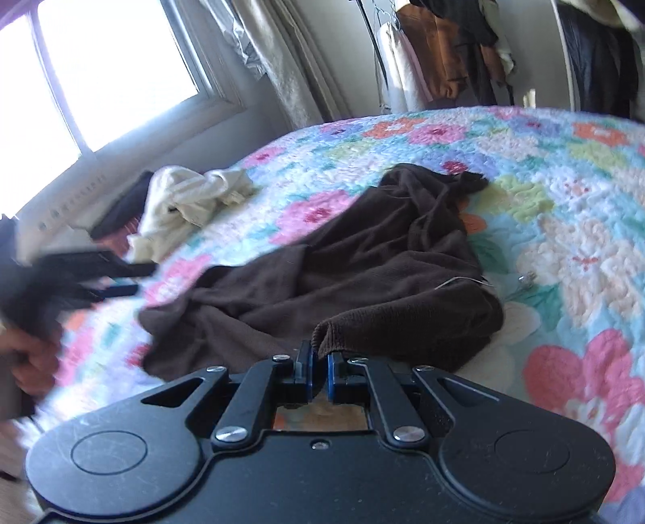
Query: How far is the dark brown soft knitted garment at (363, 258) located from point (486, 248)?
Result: 14.2 centimeters.
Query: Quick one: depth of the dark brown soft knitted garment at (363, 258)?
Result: 31.7 centimeters.
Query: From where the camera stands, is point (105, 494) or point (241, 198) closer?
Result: Point (105, 494).
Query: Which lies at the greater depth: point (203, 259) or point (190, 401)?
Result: Point (203, 259).
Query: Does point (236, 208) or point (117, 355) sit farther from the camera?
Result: Point (236, 208).
